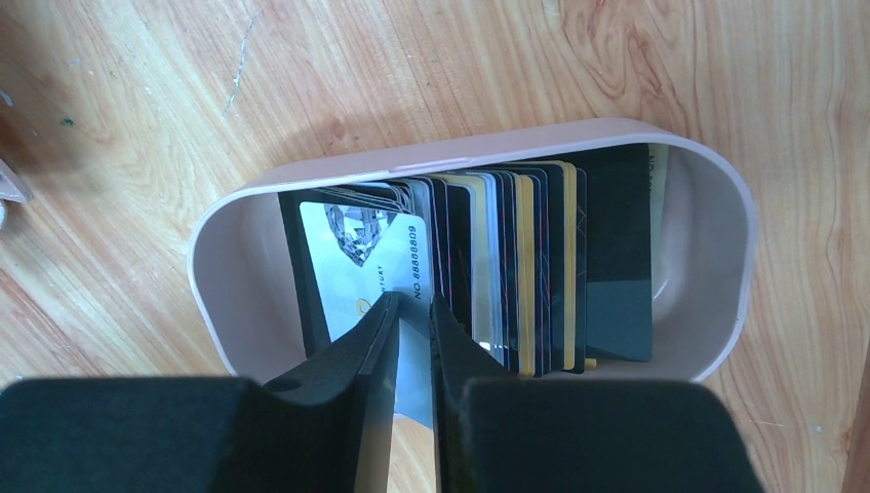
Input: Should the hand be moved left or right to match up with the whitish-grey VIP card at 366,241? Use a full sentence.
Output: To bring the tool in line with the whitish-grey VIP card at 366,241, nudge it left.
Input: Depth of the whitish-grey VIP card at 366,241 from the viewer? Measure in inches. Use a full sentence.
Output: The depth of the whitish-grey VIP card at 366,241 is 5.9 in.
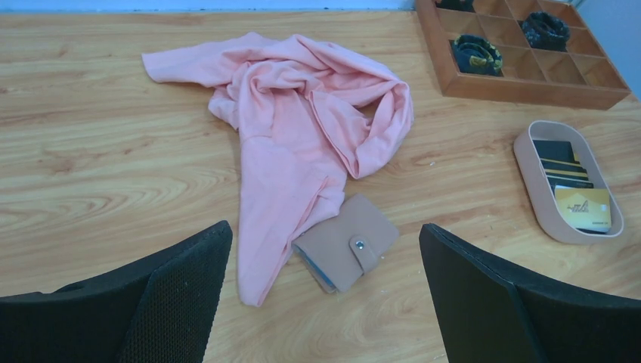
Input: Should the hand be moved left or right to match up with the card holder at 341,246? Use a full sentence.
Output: To bring the tool in line with the card holder at 341,246, nudge it right.
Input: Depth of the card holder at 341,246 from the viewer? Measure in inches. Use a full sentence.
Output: The depth of the card holder at 341,246 is 14.7 in.
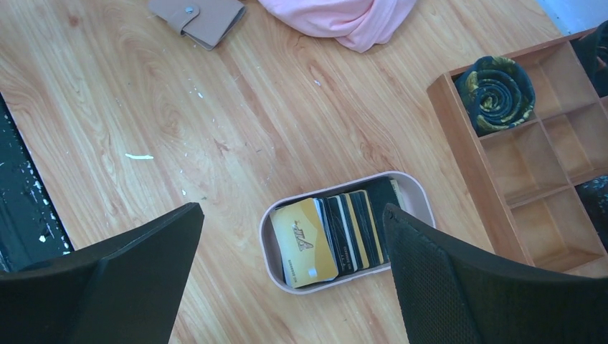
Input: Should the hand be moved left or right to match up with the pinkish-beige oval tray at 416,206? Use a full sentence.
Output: To bring the tool in line with the pinkish-beige oval tray, nudge it right.
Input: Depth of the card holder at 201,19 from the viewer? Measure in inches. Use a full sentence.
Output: The depth of the card holder at 201,19 is 15.5 in.
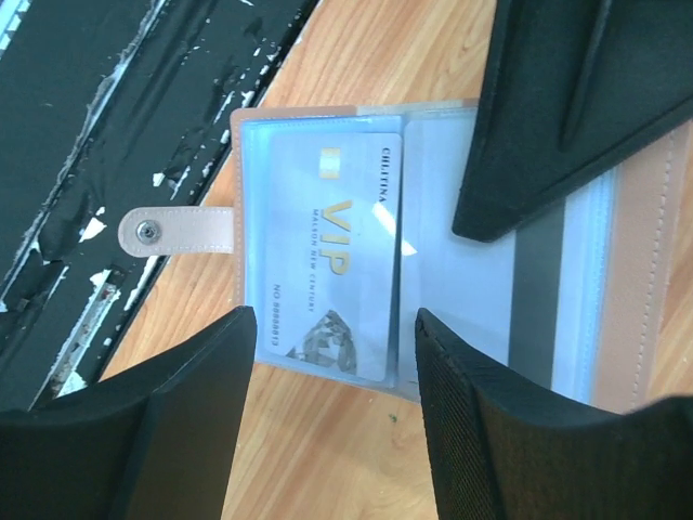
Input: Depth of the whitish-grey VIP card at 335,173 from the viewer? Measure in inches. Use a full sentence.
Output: The depth of the whitish-grey VIP card at 335,173 is 6.4 in.
